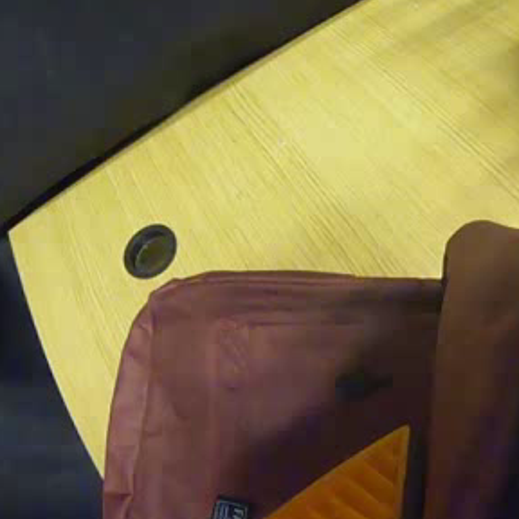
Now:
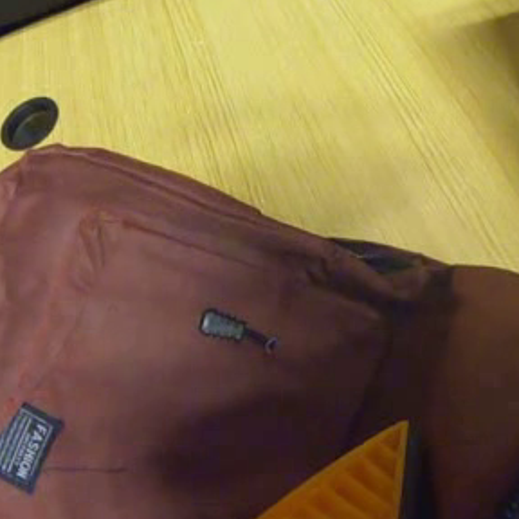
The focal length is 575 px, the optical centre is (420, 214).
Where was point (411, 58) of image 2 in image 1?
[475, 112]
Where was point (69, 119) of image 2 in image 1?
[187, 239]
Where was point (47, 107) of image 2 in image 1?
[161, 232]
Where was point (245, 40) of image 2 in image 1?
[324, 128]
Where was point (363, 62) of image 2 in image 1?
[436, 125]
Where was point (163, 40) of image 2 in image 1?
[247, 143]
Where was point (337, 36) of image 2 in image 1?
[405, 107]
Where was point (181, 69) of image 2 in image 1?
[276, 166]
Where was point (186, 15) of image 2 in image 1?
[259, 115]
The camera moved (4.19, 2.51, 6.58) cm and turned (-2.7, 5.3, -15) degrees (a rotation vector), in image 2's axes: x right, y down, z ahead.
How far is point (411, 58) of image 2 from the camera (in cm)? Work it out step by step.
Same point in image 1: (475, 112)
Lens distortion: too large to triangulate
Estimated depth ≈ 47.0 cm
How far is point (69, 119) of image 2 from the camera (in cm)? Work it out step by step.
Same point in image 1: (187, 239)
Lens distortion: too large to triangulate
Estimated depth ≈ 42.6 cm
